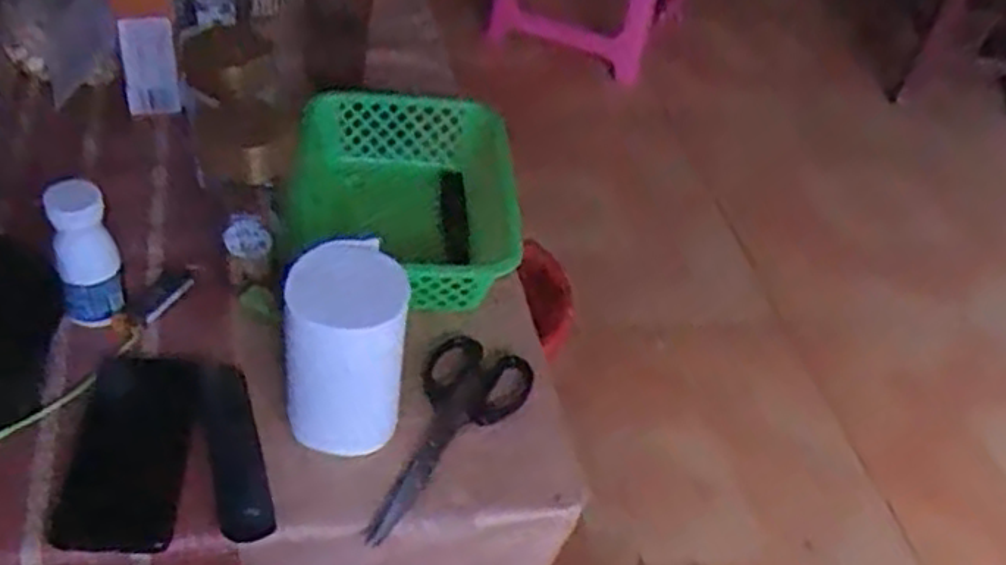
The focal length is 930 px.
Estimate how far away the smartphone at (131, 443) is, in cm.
64.8
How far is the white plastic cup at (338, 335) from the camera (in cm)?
63.9
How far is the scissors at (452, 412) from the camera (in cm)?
65.9
